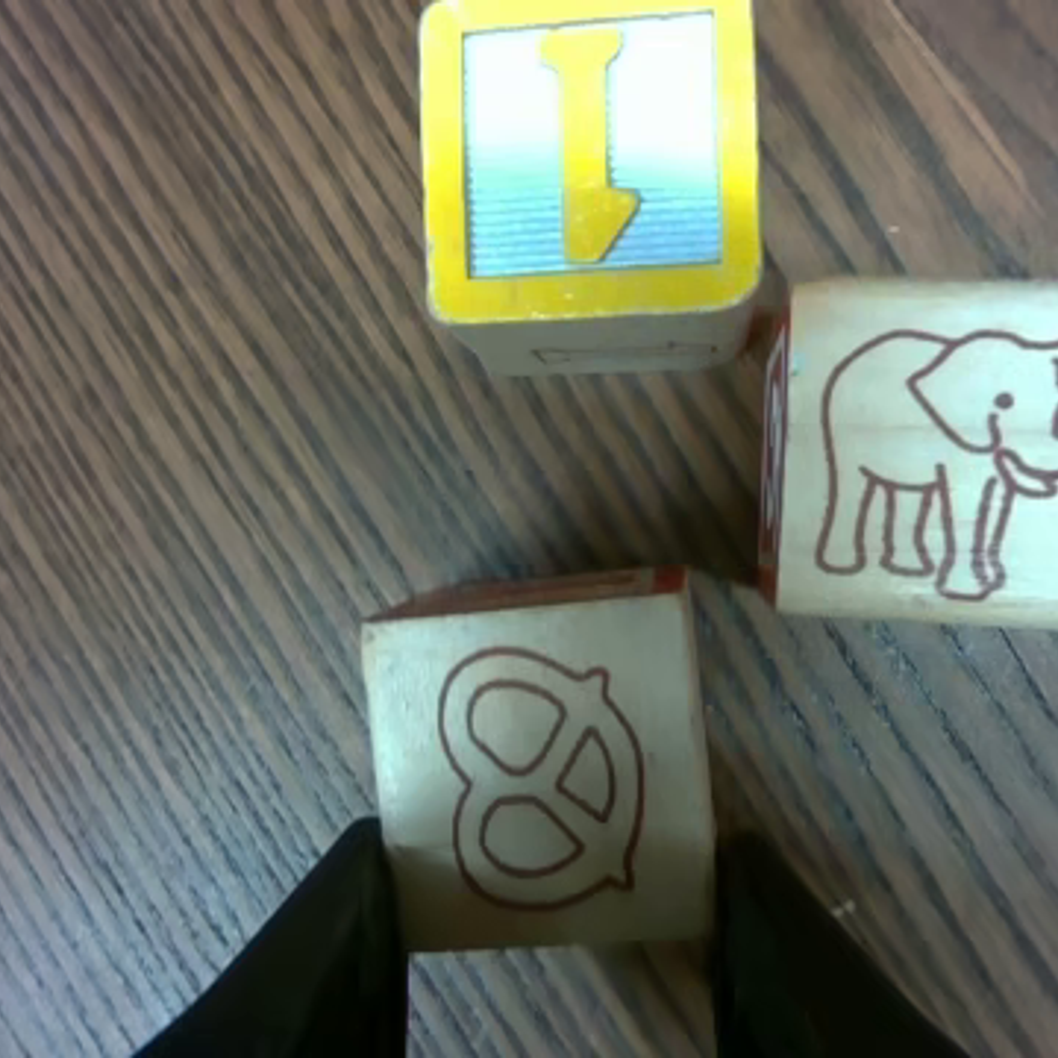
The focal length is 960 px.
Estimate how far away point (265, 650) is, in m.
0.117
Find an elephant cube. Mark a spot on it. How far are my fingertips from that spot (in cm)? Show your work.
Where the fingertips would meet: at (583, 875), depth ≈ 9.5 cm
Elephant cube: at (962, 392), depth ≈ 7.9 cm
Forward = object depth − fingertip depth = 7.9 − 9.5 = -1.6 cm
Right of the fingertips ≈ 3.2 cm
Down from the fingertips ≈ -4.6 cm
Total distance = √(forward² + right² + down²) = √((-1.6)² + 3.2² + (-4.6)²) = 5.8 cm
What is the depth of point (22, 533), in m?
0.121
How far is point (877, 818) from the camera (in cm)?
10.9
